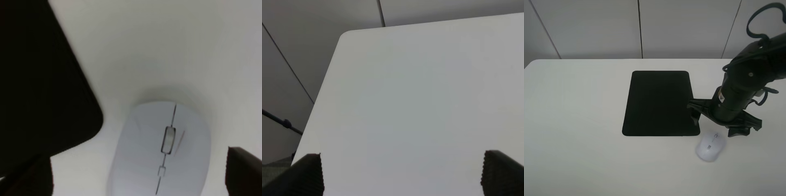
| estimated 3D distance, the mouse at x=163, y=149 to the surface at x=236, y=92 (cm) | 7 |
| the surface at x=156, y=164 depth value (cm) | 16 |
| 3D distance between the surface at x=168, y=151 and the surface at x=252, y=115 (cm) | 7 |
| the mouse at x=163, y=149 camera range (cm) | 15 |
